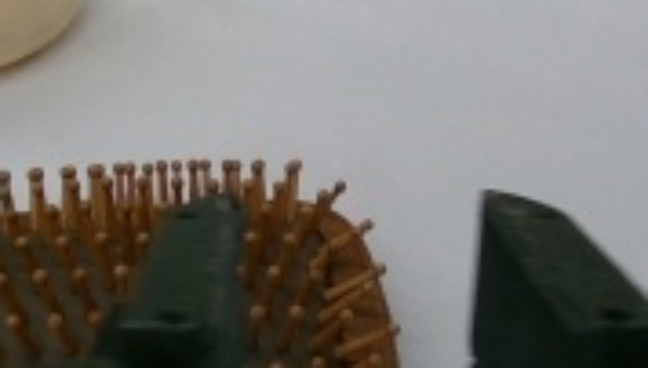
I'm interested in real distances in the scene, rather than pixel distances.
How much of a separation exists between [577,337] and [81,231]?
150 millimetres

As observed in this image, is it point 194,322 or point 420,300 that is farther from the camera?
point 420,300

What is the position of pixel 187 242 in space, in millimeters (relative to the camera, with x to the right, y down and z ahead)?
(-17, 7, 95)

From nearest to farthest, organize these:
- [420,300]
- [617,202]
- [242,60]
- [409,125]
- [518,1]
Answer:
1. [420,300]
2. [617,202]
3. [409,125]
4. [242,60]
5. [518,1]

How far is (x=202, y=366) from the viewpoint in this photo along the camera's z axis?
0.076 metres

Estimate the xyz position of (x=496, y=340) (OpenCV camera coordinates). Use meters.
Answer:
(0.020, 0.018, 0.093)

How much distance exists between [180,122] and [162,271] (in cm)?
18.5

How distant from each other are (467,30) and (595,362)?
0.261 metres

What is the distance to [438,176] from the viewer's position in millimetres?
251

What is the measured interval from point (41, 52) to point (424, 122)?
145mm

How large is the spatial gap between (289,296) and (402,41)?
0.506 feet

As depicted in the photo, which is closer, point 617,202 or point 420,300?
point 420,300

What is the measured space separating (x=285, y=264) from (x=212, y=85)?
0.111 metres

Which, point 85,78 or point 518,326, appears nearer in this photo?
point 518,326

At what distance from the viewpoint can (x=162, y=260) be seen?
0.090 m

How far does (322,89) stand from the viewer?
0.937ft

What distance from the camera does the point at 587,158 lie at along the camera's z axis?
26.2 cm

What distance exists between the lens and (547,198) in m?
0.246

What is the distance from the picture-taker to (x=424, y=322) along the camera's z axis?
0.207 meters

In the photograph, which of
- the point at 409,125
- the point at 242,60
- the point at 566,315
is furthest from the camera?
the point at 242,60

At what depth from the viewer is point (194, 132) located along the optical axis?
0.263 metres

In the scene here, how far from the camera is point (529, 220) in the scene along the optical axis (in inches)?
3.70

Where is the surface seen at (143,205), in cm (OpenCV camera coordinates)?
(-4.6, 0.6, 20.0)
